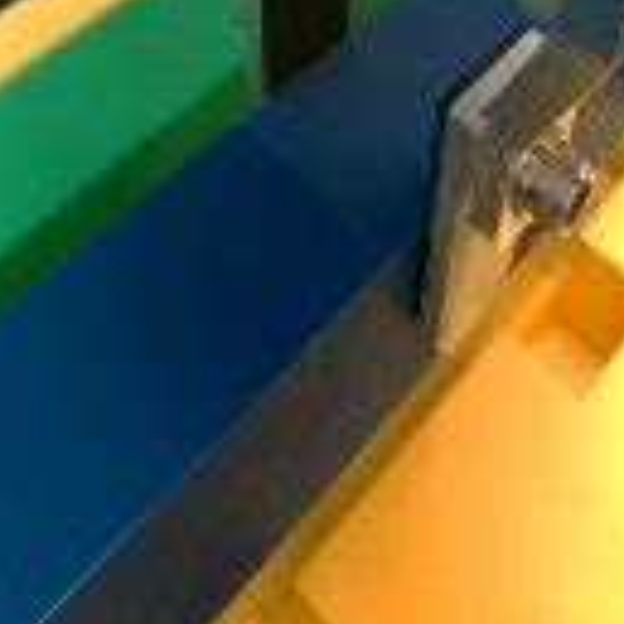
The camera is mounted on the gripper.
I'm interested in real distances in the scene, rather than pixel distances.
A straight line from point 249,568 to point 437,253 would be 0.051 meters long.
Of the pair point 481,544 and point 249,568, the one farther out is point 481,544.
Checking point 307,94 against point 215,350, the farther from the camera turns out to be point 307,94.
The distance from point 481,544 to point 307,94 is 0.076 meters.
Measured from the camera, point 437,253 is 0.120 meters away.
